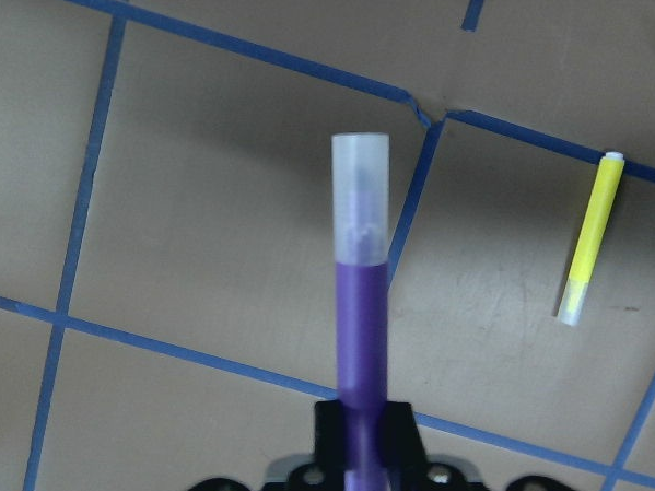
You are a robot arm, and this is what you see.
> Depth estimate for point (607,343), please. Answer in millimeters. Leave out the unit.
404
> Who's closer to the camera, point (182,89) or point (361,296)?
point (361,296)
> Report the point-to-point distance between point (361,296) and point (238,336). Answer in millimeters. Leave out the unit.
279
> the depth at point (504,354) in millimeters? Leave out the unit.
407
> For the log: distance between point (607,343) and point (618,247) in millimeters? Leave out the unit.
79
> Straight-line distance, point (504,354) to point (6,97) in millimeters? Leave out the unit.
428
